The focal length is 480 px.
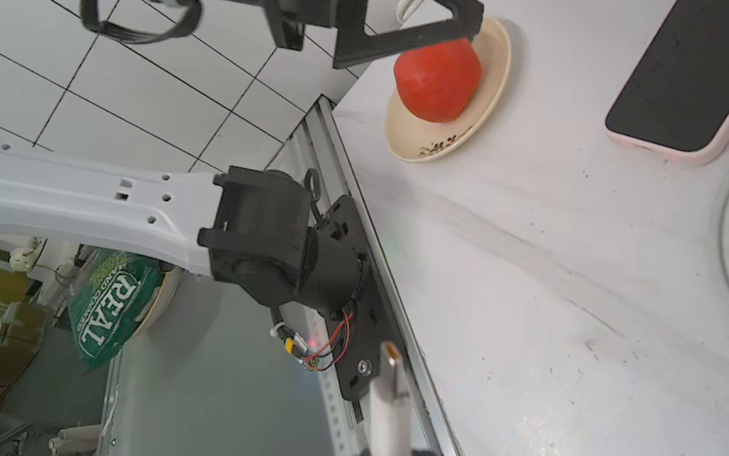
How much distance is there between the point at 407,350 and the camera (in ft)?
1.274

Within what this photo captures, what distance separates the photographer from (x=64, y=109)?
0.624 m

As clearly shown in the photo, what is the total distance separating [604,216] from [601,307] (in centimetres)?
5.6

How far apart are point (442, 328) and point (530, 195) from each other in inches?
4.56

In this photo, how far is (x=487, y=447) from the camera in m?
0.308

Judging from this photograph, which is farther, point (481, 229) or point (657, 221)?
point (481, 229)

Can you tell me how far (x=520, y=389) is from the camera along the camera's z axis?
305mm

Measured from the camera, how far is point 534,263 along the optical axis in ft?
1.085

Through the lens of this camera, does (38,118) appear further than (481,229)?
Yes

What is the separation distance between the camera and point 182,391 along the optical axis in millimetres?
653

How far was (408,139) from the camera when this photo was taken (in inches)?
18.88

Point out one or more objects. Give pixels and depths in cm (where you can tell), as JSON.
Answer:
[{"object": "plug", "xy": [394, 381]}, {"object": "red fruit", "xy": [437, 80], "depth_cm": 41.0}]

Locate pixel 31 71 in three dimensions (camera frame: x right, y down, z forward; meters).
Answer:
(-0.395, -0.176, 0.589)

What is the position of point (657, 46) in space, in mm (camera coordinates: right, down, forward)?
(197, -114, 306)

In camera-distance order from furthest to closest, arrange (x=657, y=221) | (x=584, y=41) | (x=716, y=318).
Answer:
(x=584, y=41) → (x=657, y=221) → (x=716, y=318)

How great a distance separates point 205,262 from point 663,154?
1.034ft

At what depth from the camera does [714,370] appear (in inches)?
9.14

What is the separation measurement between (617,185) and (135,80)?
0.576m
